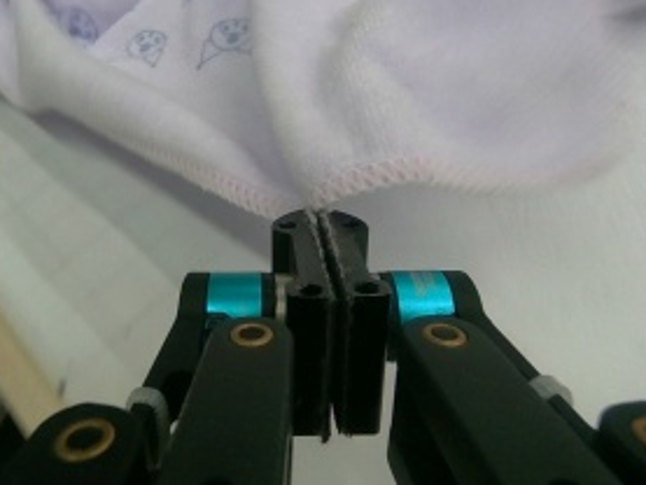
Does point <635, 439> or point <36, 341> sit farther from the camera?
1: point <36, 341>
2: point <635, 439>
1
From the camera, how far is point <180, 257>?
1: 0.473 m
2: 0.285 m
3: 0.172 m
3
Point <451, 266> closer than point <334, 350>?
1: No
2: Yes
1
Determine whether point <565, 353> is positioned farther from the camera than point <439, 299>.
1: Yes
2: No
1
